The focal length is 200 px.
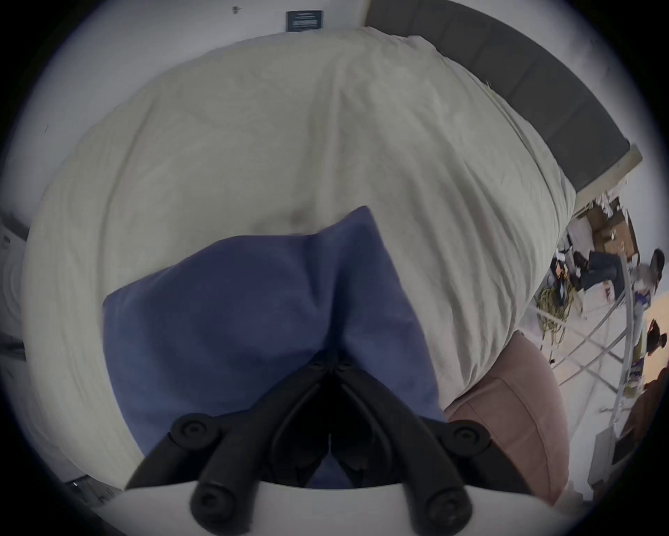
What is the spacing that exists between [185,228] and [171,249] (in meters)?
0.021

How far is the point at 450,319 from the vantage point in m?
0.145

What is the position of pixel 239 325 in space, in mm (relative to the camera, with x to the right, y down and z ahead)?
(-64, 38, 118)

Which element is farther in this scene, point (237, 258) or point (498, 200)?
point (498, 200)

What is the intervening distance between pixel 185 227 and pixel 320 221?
0.114 metres

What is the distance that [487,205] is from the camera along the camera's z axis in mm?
173

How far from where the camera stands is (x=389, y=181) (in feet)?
0.526

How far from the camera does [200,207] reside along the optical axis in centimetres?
13.6

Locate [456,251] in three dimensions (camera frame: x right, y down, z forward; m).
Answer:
(0.106, -0.015, 0.152)

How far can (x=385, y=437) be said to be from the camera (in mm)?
46

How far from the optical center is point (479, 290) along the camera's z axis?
15.1 centimetres

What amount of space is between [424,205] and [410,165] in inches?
1.83

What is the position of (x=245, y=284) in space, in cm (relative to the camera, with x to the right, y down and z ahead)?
(-5.9, 1.1, 12.2)

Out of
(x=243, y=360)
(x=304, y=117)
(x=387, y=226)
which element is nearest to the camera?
(x=243, y=360)

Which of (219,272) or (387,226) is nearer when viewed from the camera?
(219,272)

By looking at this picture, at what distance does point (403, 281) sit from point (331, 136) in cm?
15.1

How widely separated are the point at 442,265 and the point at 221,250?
17.0 cm

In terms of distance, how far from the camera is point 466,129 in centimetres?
21.0

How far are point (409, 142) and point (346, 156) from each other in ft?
0.263

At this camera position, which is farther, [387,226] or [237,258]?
[387,226]

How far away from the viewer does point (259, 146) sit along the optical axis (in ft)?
0.515

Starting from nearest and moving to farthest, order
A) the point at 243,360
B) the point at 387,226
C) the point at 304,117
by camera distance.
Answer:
1. the point at 243,360
2. the point at 387,226
3. the point at 304,117

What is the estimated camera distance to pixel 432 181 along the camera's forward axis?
6.58 inches
